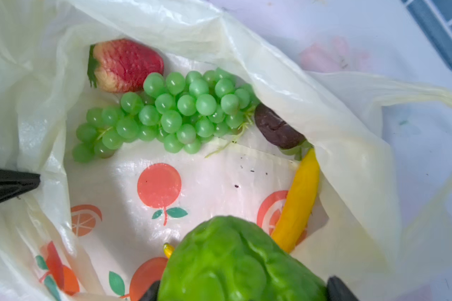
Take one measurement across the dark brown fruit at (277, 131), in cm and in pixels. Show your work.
True size ≈ 5.4 cm
Endpoints: (254, 112), (295, 146)
Apparent size = √((295 - 254)² + (146 - 112)²) = 53 px
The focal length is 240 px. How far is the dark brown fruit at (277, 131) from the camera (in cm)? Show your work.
Depth = focal length · true size / apparent size = 240 · 5.4 / 53 = 24.5 cm
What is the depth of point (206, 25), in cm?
14.8
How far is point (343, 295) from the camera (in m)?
0.081
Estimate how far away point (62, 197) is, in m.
0.184
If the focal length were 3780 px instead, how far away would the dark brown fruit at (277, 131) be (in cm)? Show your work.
Depth = focal length · true size / apparent size = 3780 · 5.4 / 53 = 385.1 cm
